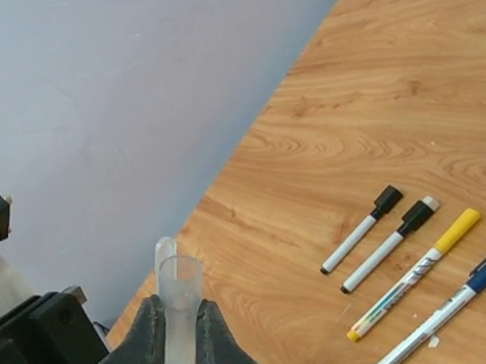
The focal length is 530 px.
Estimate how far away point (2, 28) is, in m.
0.72
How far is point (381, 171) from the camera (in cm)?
53.7
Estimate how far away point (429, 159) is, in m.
0.49
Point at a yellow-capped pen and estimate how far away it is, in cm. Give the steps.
Position in the image: (467, 221)
Endpoints: (349, 338), (476, 211)
Size in pixels = sqrt((476 - 349)^2 + (338 - 211)^2) = 180 px
Physical size ≈ 14.1 cm
Distance from the camera = focal length * physical size / size in pixels = 530 * 14.1 / 180 = 41.5 cm
